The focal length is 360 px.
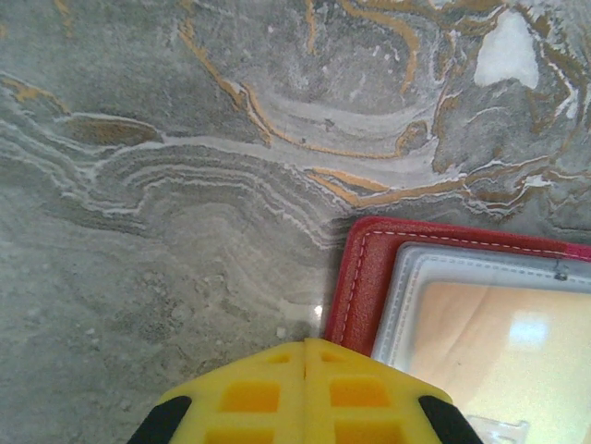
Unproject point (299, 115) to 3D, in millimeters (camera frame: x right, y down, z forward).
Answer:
(0, -23, 77)

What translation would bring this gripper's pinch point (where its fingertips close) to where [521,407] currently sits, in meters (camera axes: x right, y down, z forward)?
(0.063, 0.019, 0.012)

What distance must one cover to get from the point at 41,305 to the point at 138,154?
0.035 m

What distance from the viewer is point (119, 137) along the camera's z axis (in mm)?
66

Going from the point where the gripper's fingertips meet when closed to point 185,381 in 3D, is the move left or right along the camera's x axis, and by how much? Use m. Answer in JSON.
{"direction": "left", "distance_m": 0.028}

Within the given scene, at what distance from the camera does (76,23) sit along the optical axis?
6.0cm

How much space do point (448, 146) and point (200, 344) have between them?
7.7 centimetres

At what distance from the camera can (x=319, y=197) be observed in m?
0.083

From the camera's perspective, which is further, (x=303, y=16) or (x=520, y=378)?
(x=520, y=378)

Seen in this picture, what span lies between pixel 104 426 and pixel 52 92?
0.070m

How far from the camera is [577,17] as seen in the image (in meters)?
0.095

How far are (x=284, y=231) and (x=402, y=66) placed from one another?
4.6 centimetres

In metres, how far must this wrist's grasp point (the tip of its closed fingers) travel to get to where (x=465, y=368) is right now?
0.043

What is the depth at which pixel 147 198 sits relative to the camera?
71 millimetres

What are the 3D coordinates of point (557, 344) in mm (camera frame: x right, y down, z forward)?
(73, 35, 102)

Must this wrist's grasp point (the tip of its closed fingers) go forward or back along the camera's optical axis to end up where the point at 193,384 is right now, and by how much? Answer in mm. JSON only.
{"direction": "back", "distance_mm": 26}

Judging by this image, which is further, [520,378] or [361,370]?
[520,378]

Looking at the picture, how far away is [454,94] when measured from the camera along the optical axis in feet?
0.289

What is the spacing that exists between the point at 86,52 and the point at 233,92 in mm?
26

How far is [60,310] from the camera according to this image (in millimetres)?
70

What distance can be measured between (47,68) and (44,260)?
3.4 cm

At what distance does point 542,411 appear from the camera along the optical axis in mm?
108

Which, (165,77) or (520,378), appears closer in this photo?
(165,77)

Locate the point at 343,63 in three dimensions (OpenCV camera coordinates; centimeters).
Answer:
(0.9, -3.4, 7.7)

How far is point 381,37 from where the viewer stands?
7.8 cm
